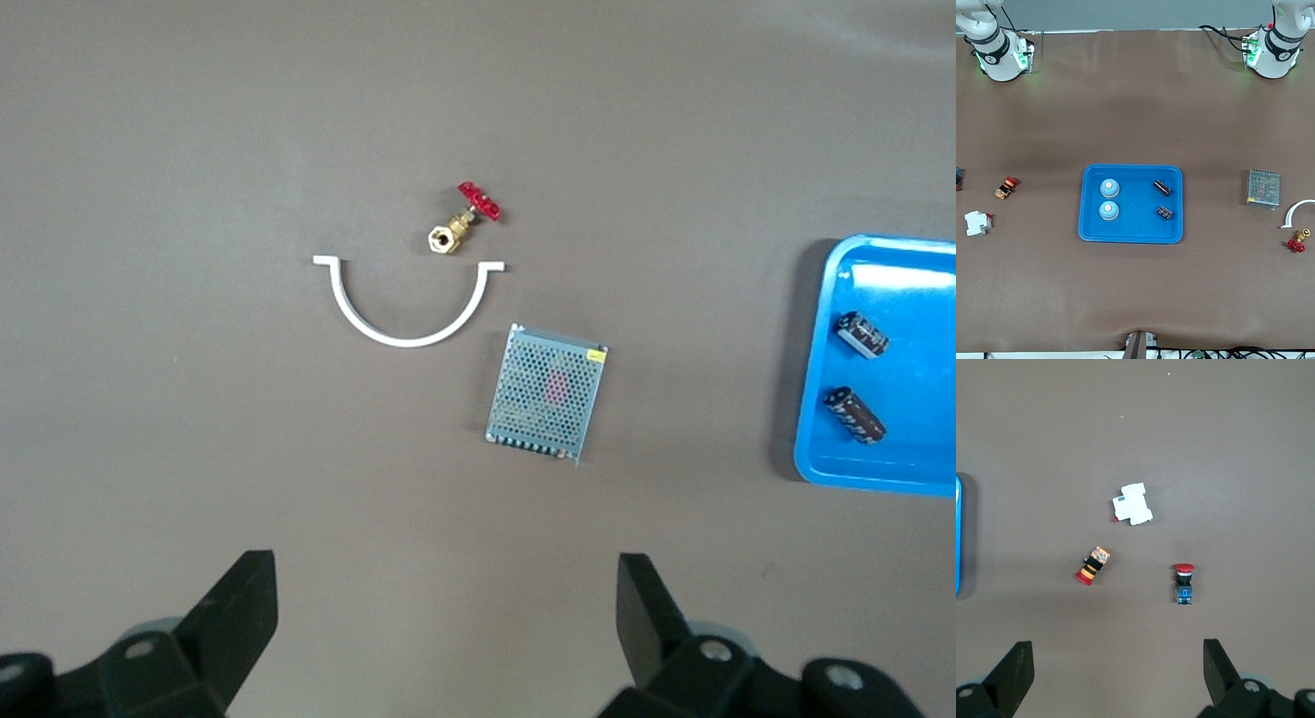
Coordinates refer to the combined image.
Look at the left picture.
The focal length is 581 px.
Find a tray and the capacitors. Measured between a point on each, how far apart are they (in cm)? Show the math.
Tray: pixel (814, 450), depth ≈ 63.9 cm
Capacitors: pixel (857, 415), depth ≈ 60.9 cm
Difference in the image plane ≈ 4.9 cm
Depth difference = 63.9 - 60.9 = 3.0 cm
Total distance = √(difference in the image plane² + depth difference²) = √(4.9² + 3.0²) = 5.7 cm
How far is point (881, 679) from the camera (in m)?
0.10
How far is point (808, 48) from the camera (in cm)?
58.6
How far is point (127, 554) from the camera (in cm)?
66.5
